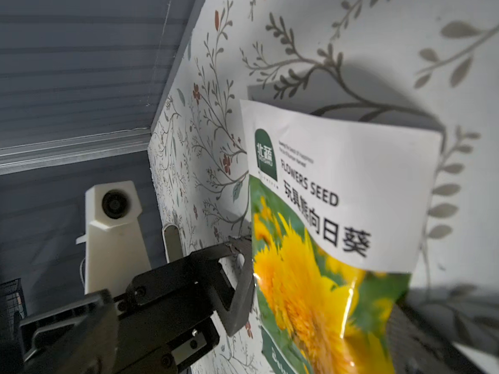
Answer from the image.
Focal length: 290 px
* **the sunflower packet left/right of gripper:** Right
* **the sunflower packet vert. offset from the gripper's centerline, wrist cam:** 4.0 cm up
